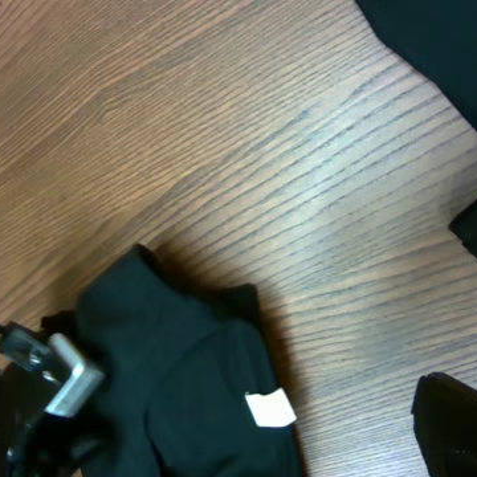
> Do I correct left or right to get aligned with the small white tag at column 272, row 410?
right
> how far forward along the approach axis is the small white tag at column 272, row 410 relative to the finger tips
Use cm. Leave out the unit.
16.1
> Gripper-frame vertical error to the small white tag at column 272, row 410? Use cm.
down by 17.5
